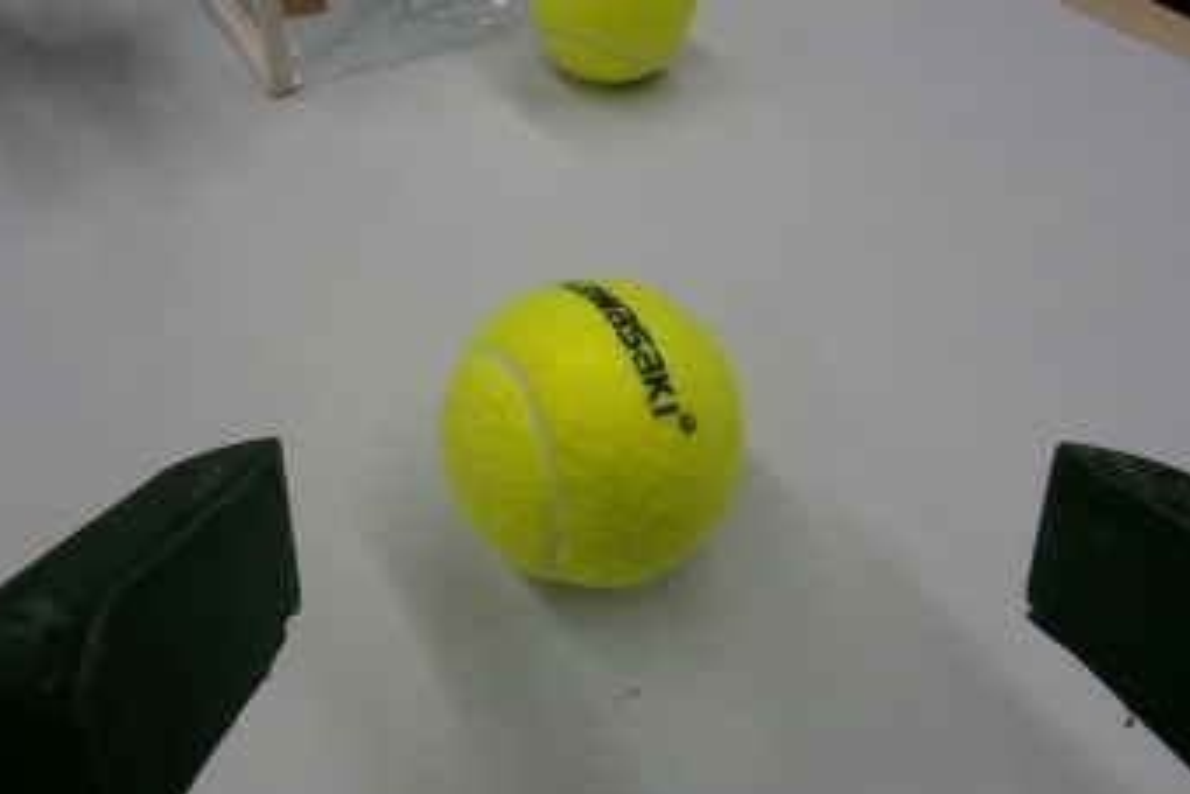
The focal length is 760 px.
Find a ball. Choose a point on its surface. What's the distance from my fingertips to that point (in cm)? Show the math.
Where the fingertips would meet: pixel (657, 463), depth: about 11.2 cm
Ball: pixel (593, 431), depth: about 13.7 cm
Forward = object depth - fingertip depth = 13.7 - 11.2 = 2.5 cm
Right of the fingertips: about -1.0 cm
Down from the fingertips: about -0.4 cm
Straight-line distance = sqrt(forward^2 + right^2 + down^2) = sqrt(2.5^2 + (-1.0)^2 + (-0.4)^2) = 2.7 cm
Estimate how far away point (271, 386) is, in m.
0.22
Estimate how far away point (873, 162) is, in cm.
29.0
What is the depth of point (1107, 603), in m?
0.08
